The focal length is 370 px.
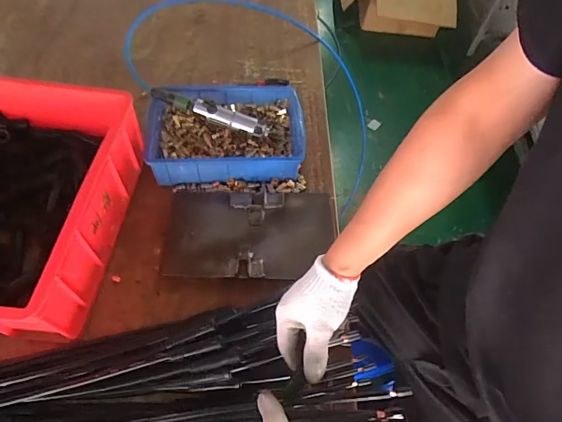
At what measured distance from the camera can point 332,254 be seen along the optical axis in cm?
45.4

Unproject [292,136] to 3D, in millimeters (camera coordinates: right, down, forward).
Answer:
(23, -154, 773)

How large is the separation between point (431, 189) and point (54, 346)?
22.63 inches

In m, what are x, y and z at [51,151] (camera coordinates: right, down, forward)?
(-0.419, -0.109, 0.682)

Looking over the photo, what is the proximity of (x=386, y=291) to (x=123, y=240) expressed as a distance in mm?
472

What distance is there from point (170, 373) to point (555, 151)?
0.497 meters

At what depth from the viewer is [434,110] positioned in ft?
1.357

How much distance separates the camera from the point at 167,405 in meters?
0.520

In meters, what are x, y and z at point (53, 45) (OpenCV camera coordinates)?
(-0.609, -0.444, 1.000)

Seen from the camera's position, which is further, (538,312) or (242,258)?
(242,258)

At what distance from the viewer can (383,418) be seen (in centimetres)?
42.4

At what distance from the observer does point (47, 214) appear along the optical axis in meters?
0.655

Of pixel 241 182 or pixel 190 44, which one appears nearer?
pixel 241 182

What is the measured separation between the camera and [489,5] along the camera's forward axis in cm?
228.5

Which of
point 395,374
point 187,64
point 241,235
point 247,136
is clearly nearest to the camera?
point 395,374

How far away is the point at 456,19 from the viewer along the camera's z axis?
85.25 inches

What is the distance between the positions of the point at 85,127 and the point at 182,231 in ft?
0.876

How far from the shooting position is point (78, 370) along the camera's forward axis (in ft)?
1.698

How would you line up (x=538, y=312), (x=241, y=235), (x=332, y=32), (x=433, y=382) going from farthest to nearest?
(x=332, y=32) > (x=241, y=235) > (x=433, y=382) > (x=538, y=312)

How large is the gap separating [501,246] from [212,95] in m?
0.619

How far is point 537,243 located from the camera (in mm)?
280

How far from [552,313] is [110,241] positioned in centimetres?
62.4

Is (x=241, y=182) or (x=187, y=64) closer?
(x=241, y=182)
